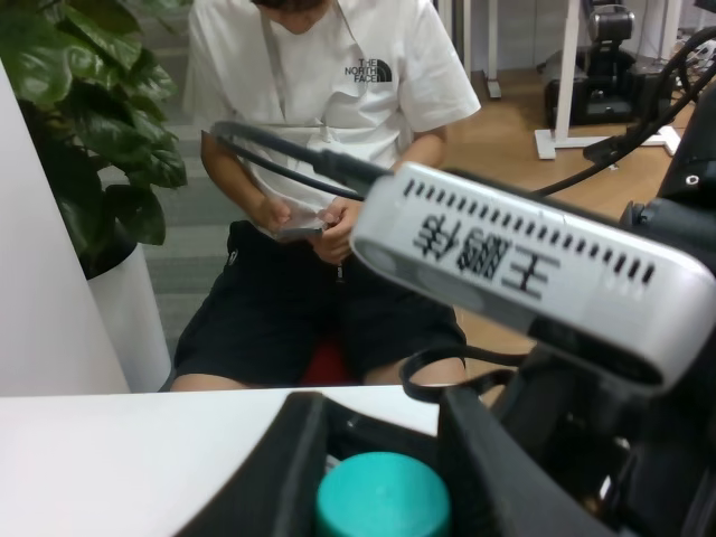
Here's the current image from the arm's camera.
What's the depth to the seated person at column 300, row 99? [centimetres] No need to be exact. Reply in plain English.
In camera coordinates, the seated person at column 300, row 99 has a depth of 122 centimeters.
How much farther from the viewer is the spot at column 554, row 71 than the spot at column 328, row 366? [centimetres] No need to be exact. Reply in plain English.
The depth offset of the spot at column 554, row 71 relative to the spot at column 328, row 366 is 222 centimeters.
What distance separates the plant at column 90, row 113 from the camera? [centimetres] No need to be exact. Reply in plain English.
From the viewpoint of this photo, the plant at column 90, row 113 is 127 centimeters away.
